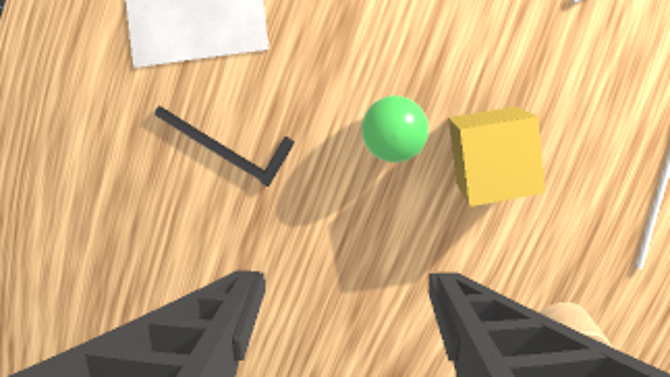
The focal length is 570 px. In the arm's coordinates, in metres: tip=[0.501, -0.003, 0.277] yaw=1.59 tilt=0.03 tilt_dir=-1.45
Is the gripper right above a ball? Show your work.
Ball: at (395, 129)
Spot straight below the gripper: (357, 124)
Error right in the picture ~ 0.021 m
Error up in the picture ~ 0.004 m
Picture right, in the arm's axes = (cos(yaw), sin(yaw)) = (cos(1.59), sin(1.59)) = (-0.019, 1.000)
Picture up, in the arm's axes = (-sin(yaw), cos(yaw)) = (-1.000, -0.019)
Move = error right * picture right + error up * picture up = 0.021 * (-0.019, 1.000) + 0.004 * (-1.000, -0.019) = (-0.004, 0.021) m
New position = tip + move = (0.501, -0.003) + (-0.004, 0.021) = (0.497, 0.018) m
Length of the move = sqrt((-0.004)**2 + 0.021**2) = 0.021 m
Lined up (within 0.02 m)? 0.021 >= 0.02, so no
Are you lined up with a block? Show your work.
Block: at (496, 156)
Spot straight below the gripper: (357, 124)
Error right in the picture ~ 0.079 m
Error up in the picture ~ -0.011 m
Picture right, in the arm's axes = (cos(yaw), sin(yaw)) = (cos(1.59), sin(1.59)) = (-0.019, 1.000)
Picture up, in the arm's axes = (-sin(yaw), cos(yaw)) = (-1.000, -0.019)
Move = error right * picture right + error up * picture up = 0.079 * (-0.019, 1.000) + (-0.011) * (-1.000, -0.019) = (0.009, 0.079) m
New position = tip + move = (0.501, -0.003) + (0.009, 0.079) = (0.510, 0.076) m
Length of the move = sqrt(0.009**2 + 0.079**2) = 0.080 m
Lined up (within 0.02 m)? 0.080 >= 0.02, so no
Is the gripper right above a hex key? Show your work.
Hex key: at (227, 152)
Spot straight below the gripper: (357, 124)
Error right in the picture ~ -0.082 m
Error up in the picture ~ -0.018 m
Picture right, in the arm's axes = (cos(yaw), sin(yaw)) = (cos(1.59), sin(1.59)) = (-0.019, 1.000)
Picture up, in the arm's axes = (-sin(yaw), cos(yaw)) = (-1.000, -0.019)
Move = error right * picture right + error up * picture up = -0.082 * (-0.019, 1.000) + (-0.018) * (-1.000, -0.019) = (0.020, -0.082) m
New position = tip + move = (0.501, -0.003) + (0.020, -0.082) = (0.521, -0.085) m
Length of the move = sqrt(0.020**2 + (-0.082)**2) = 0.084 m
Lined up (within 0.02 m)? 0.084 >= 0.02, so no
